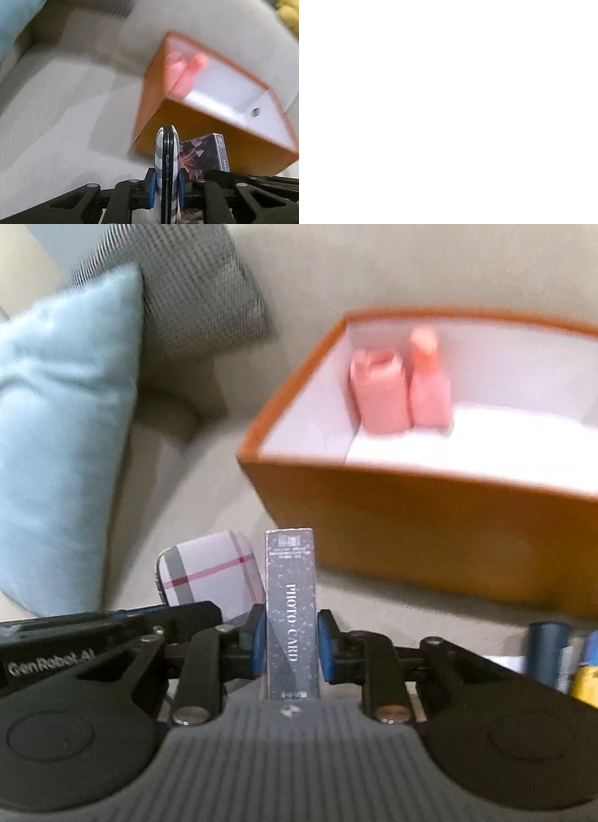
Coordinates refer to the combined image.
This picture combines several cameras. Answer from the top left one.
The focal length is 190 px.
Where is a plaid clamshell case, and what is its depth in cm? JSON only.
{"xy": [168, 176], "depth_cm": 12.1}
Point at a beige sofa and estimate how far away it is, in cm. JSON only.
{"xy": [53, 100], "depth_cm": 26.9}
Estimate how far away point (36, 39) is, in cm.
32.6
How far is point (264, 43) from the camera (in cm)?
39.3
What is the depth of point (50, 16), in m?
0.31
